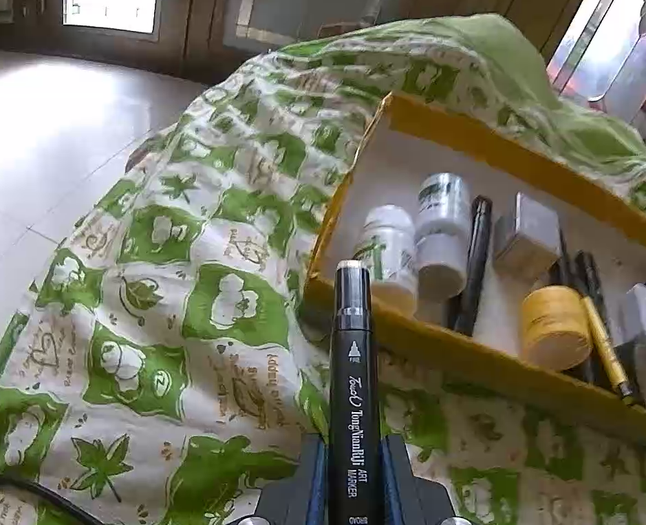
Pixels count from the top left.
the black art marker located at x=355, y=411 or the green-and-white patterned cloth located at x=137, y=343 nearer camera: the black art marker
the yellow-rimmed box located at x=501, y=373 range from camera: 18.1 centimetres
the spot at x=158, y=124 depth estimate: 112.1 centimetres
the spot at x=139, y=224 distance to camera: 20.2 centimetres
